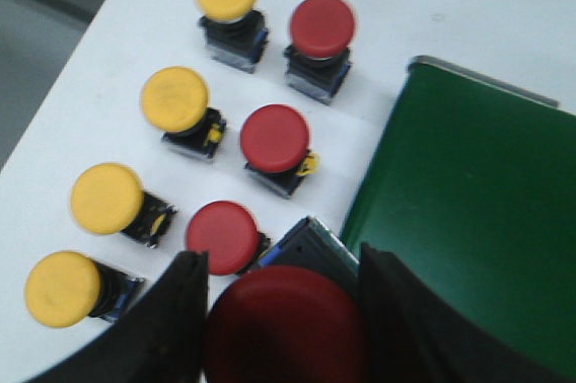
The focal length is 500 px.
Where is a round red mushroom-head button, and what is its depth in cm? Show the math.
Pixel: (286, 348)
Edge pixels: (205, 351), (365, 351)
Size in the image = 365 - 205 = 160 px
True size ≈ 3.6 cm
Depth = focal length * true size / size in the image = 500 * 3.6 / 160 = 11.2 cm
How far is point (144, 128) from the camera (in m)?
0.354
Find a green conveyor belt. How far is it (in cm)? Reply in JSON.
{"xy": [485, 224], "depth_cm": 25.7}
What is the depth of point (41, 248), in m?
0.337
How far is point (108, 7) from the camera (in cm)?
37.7
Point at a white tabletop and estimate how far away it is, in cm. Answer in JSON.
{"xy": [485, 12], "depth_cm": 36.3}
